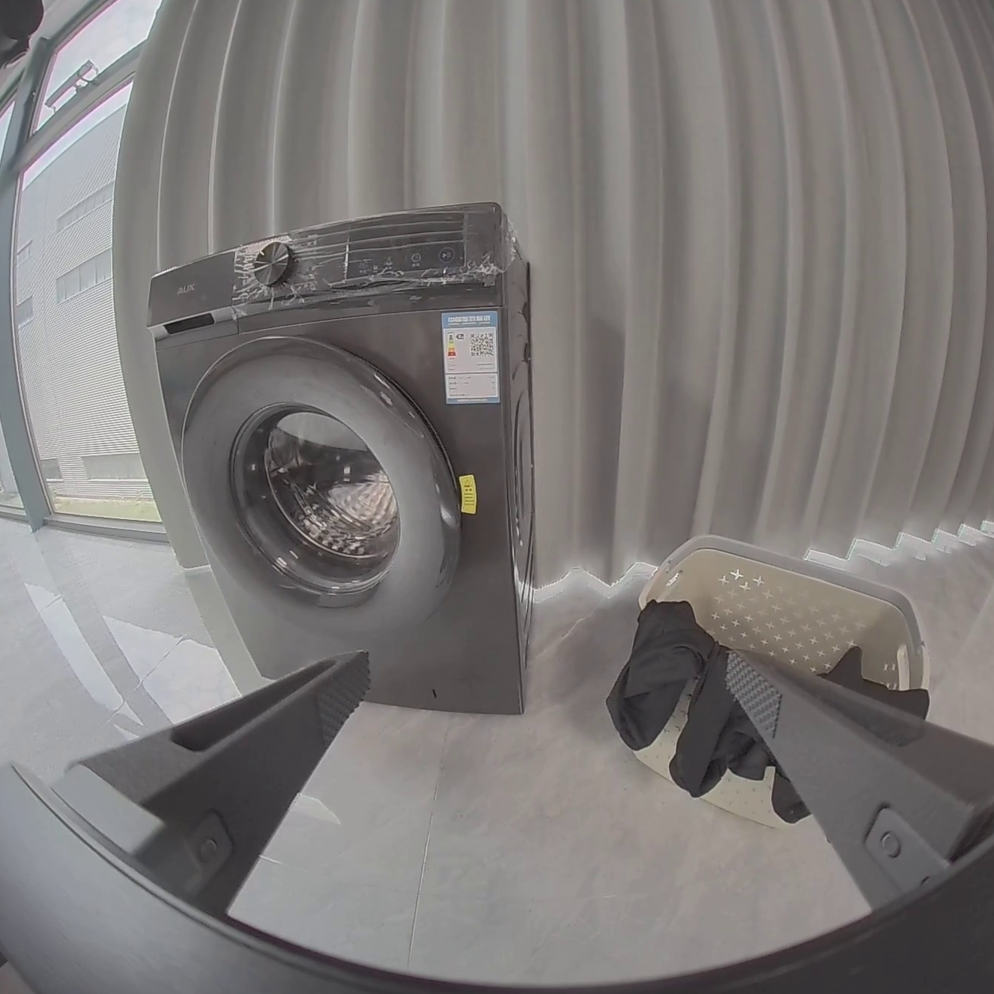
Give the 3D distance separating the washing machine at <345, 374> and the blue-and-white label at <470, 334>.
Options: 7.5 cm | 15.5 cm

15.5 cm

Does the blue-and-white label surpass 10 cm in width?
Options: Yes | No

No

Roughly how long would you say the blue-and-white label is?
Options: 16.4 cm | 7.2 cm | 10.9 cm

10.9 cm

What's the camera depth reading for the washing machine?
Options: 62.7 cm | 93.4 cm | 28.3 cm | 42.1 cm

42.1 cm

